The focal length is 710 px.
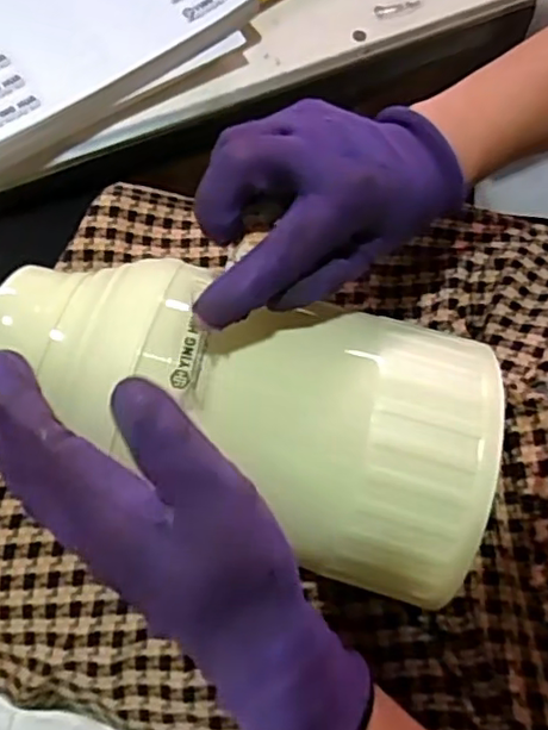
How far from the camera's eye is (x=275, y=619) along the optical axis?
0.30 metres

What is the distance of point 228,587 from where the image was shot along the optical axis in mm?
292

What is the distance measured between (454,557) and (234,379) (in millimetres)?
125

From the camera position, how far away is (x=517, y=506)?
35.6cm

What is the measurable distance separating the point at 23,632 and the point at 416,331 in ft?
0.81

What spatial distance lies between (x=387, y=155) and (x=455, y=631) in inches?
9.21

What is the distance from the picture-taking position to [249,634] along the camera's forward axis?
0.29 metres

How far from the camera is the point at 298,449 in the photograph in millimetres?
331

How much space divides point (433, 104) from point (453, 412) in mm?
169

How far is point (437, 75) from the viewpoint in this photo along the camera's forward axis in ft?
1.73

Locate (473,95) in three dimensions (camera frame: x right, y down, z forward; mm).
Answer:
(113, -151, 374)

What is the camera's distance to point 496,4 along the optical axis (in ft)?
1.56

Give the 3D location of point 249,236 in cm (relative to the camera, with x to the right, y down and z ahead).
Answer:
(-1.1, -6.2, 33.0)

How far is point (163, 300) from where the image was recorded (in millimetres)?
366

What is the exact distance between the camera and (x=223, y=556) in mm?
291

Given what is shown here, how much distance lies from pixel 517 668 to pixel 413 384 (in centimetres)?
13.8

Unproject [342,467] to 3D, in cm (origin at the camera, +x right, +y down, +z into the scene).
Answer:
(3.1, 4.2, 33.2)
